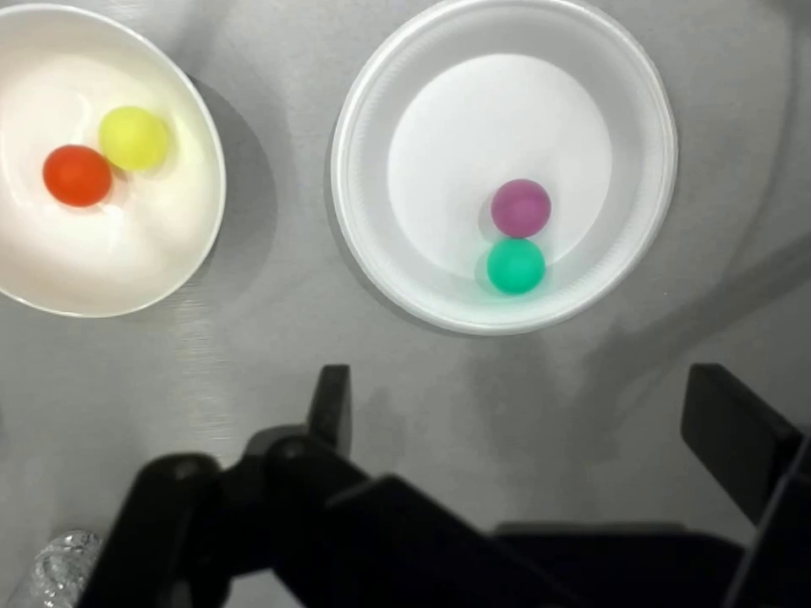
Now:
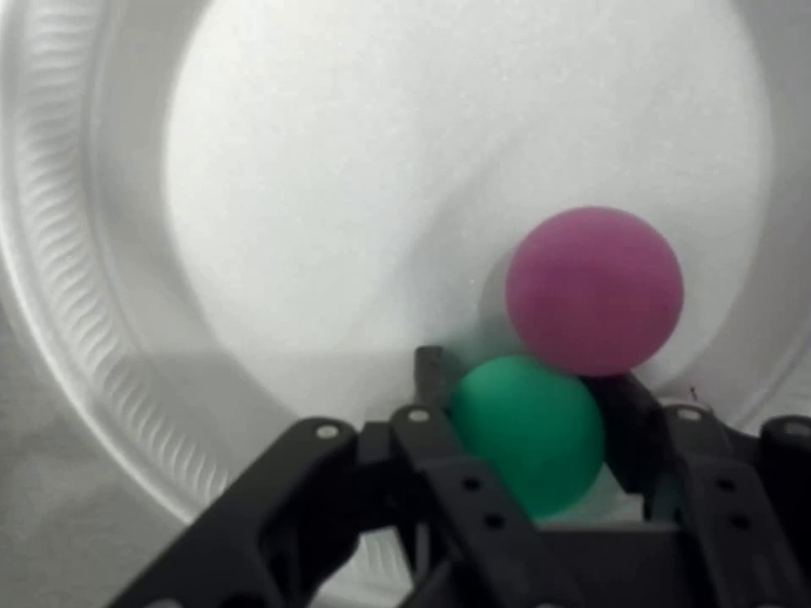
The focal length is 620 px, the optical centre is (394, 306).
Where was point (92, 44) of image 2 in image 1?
[365, 101]
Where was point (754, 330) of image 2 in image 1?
[598, 220]
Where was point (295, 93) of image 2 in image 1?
[433, 121]
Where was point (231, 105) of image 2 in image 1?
[407, 124]
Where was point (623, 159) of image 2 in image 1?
[553, 153]
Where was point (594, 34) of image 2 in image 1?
[544, 107]
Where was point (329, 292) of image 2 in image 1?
[437, 199]
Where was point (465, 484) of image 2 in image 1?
on the gripper
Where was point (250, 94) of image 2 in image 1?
[415, 121]
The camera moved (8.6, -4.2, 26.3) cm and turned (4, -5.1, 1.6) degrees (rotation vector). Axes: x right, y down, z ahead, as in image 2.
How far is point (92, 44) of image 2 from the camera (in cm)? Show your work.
Same point in image 1: (365, 101)
Lens distortion: small
With the camera's turn undone = (365, 101) rotated by (-4, 5.1, -1.6) degrees = (415, 148)
Shift in x = 415 - 92 = 323 px
Pixels from centre = 415 - 394 = 21 px
Depth = (focal length × move right - pixels from centre × move ahead) / shift = (620 × 8.6 - 21 × 26.3) / 323 = (5332 - 552.3) / 323 = 4779.7 / 323 = 14.8 cm
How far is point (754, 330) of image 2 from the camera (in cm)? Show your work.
Same point in image 1: (598, 220)
Lens distortion: small
With the camera's turn undone = (598, 220) rotated by (-4, 5.1, -1.6) degrees = (657, 255)
Shift in x = 657 - 754 = -97 px
Pixels from centre = 657 - 394 = 263 px
Depth = (focal length × move right - pixels from centre × move ahead) / shift = (620 × 8.6 - 263 × 26.3) / (-97) = (5332 - 6916.9) / (-97) = -1584.9 / (-97) = 16.3 cm
